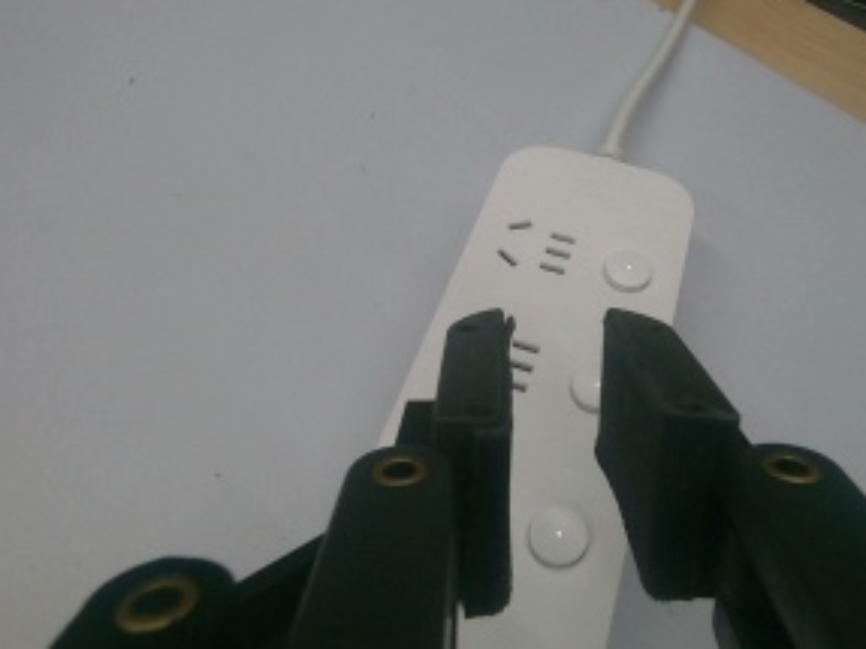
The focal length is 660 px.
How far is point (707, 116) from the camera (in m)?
0.277
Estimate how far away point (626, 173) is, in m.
0.216
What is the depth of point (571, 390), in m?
0.173
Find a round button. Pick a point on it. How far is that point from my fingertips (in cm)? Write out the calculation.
Where the fingertips would meet: at (533, 373), depth ≈ 11.2 cm
Round button: at (556, 529), depth ≈ 15.2 cm
Forward = object depth - fingertip depth = 15.2 - 11.2 = 4.0 cm
Right of the fingertips ≈ 0.9 cm
Down from the fingertips ≈ 3.9 cm
Distance = √(forward² + right² + down²) = √(4.0² + 0.9² + 3.9²) = 5.7 cm
